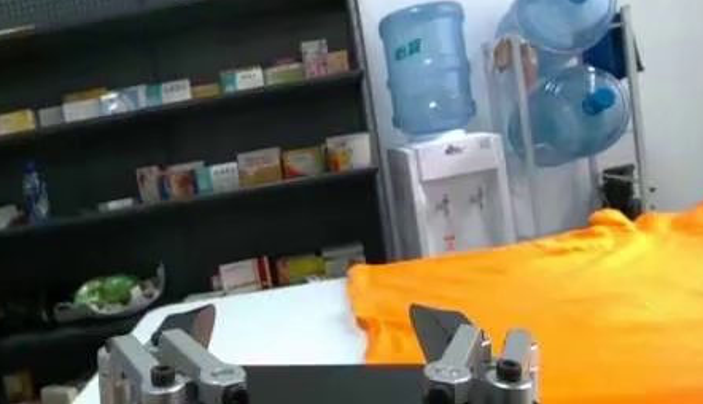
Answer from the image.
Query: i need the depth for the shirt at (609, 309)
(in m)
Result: I'd say 0.475 meters.
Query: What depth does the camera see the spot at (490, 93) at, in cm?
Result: That's 181.9 centimeters.
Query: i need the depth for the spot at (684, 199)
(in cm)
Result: 208.3 centimeters from the camera.
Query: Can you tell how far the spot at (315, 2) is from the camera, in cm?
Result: Around 177.1 centimeters.
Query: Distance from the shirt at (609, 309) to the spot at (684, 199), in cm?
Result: About 189.8 centimeters, straight-line.
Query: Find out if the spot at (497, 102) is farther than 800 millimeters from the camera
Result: yes
